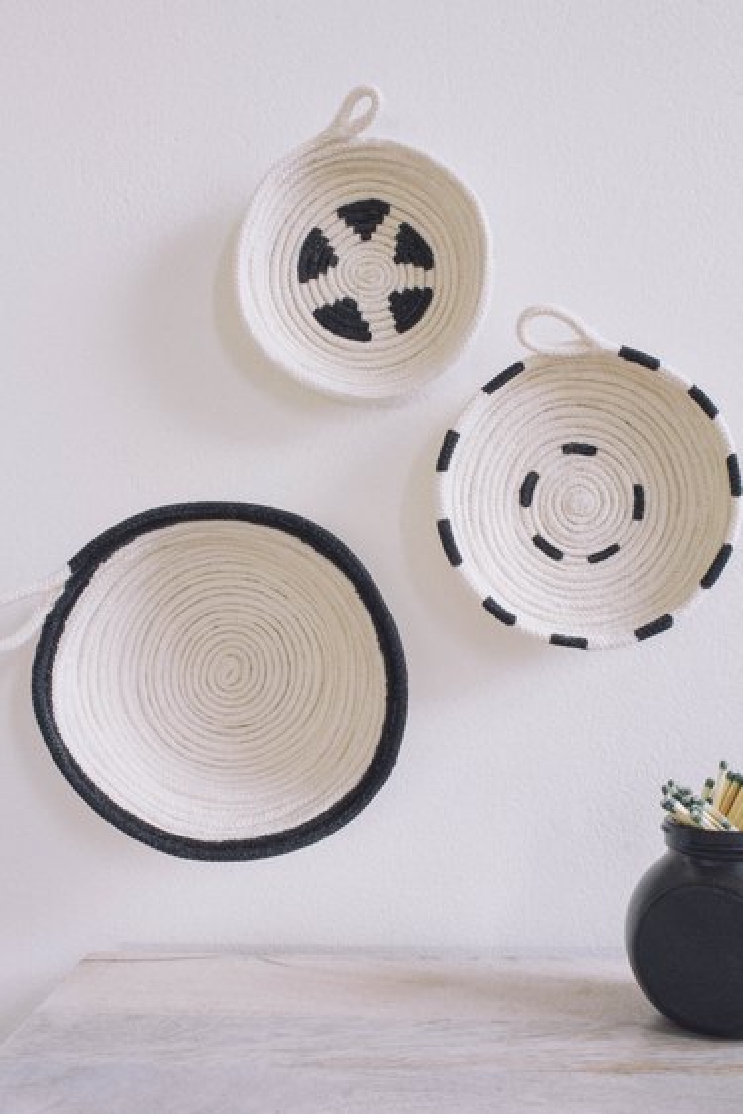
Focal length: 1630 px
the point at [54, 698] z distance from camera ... 73.5 cm
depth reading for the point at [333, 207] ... 73.5 cm
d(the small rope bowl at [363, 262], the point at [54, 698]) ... 24.1 cm
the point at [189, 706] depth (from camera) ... 75.2 cm
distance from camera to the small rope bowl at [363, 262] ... 73.5 cm
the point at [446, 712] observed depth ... 74.2 cm
